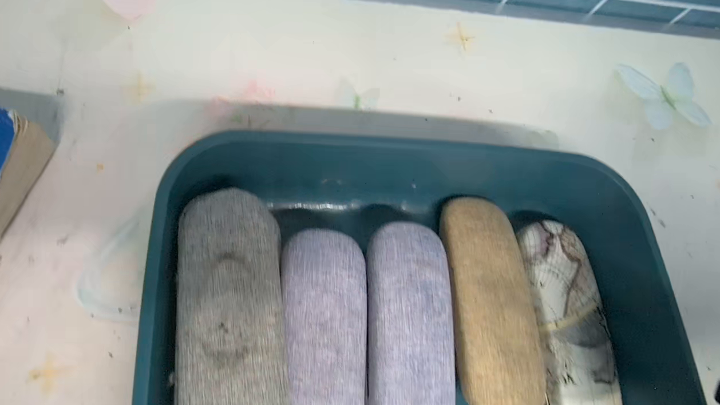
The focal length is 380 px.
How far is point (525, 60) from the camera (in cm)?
40.9
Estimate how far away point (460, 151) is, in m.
0.276
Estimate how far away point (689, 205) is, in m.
0.389
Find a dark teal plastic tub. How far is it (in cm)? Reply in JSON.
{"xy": [345, 184], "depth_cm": 30.5}
